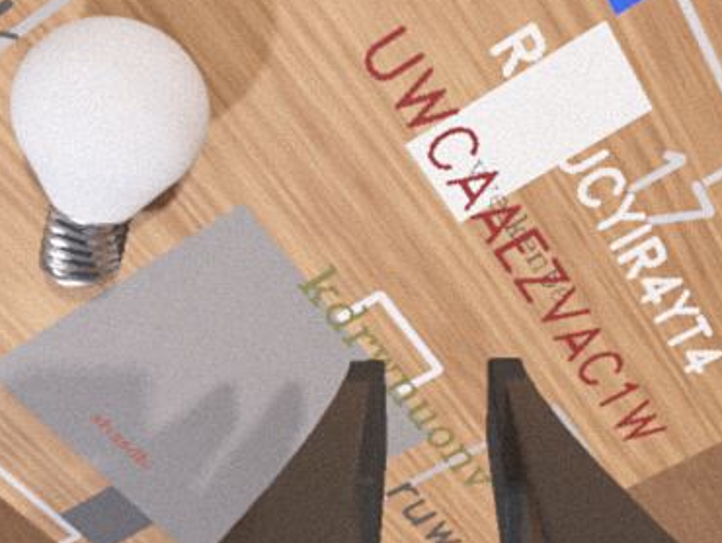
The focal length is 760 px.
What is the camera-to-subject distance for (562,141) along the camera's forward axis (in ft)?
0.889

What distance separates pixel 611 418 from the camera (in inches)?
13.09

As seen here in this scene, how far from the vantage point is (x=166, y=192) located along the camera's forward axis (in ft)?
0.943

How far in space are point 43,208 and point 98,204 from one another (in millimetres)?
65

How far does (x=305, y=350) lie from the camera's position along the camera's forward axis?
0.320 metres

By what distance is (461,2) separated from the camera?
0.249 metres

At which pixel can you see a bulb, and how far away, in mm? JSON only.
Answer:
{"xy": [104, 135], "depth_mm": 218}

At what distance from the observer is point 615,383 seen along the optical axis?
0.323 meters

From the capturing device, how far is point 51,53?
0.717 ft

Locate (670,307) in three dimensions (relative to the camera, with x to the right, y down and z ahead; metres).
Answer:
(0.126, 0.015, 0.304)

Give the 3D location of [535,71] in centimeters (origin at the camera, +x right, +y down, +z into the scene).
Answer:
(6.1, -7.0, 25.9)

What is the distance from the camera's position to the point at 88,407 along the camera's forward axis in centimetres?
33.7
